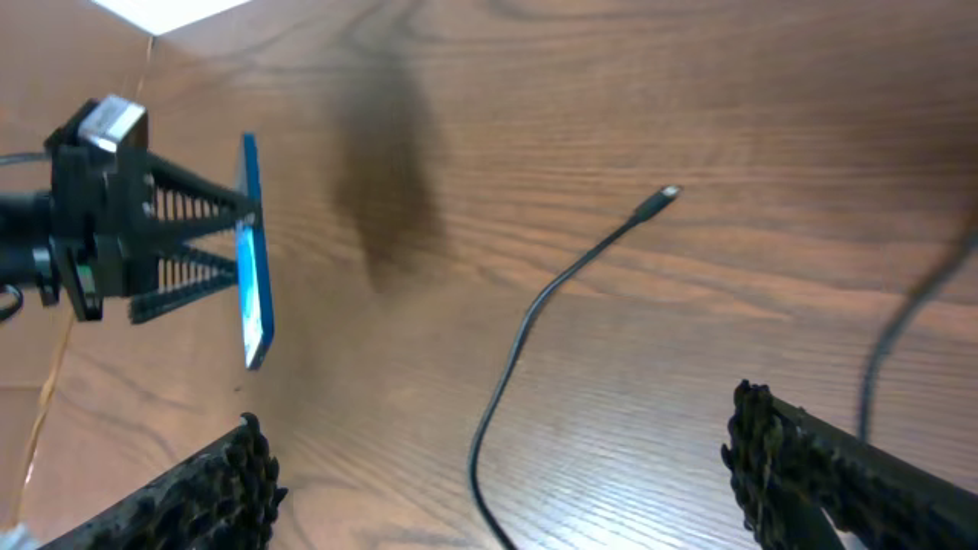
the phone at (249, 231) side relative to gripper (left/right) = Left.
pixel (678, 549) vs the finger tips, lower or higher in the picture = Lower.
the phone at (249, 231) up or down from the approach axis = Down.
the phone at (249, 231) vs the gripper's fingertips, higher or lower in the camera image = Higher.
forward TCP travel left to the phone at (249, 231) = 8.9 inches.
